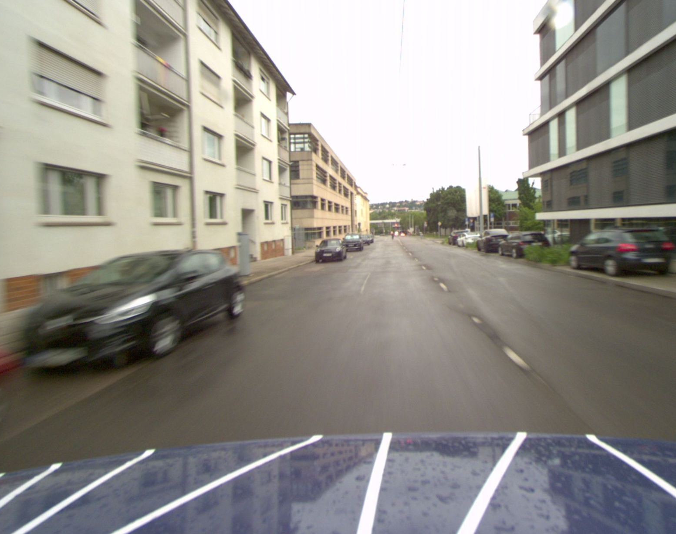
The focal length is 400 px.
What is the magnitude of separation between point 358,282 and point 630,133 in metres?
14.9

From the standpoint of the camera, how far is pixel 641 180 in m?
16.6

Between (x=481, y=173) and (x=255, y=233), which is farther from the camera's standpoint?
(x=481, y=173)

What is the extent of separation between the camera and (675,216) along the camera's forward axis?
46.6 ft

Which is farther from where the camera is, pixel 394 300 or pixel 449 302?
pixel 394 300

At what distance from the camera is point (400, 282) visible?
1324 cm

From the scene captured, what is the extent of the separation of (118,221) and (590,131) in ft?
77.0

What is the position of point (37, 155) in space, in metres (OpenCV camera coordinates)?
(-6.59, -2.54, 9.64)

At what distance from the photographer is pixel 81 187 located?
451 inches

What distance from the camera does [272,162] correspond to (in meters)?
26.9

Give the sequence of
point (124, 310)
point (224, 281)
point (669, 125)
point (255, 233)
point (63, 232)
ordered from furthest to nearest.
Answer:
point (255, 233) > point (669, 125) > point (63, 232) > point (224, 281) > point (124, 310)

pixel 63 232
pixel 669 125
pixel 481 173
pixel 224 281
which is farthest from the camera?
pixel 481 173

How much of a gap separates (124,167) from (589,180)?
903 inches

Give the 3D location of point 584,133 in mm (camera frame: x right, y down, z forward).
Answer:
(14998, -8044, 21684)

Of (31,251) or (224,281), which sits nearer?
(224,281)

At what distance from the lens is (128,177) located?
1263 centimetres

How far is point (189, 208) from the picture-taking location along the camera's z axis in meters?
16.1

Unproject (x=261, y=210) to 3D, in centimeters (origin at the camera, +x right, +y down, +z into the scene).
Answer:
(-443, -347, 2447)

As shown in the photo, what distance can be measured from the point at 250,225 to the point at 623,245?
1864 centimetres

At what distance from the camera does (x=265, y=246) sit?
25.2 meters

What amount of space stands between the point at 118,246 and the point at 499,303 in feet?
34.8

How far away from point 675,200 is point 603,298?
10.1 metres

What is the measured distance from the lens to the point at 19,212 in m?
9.29
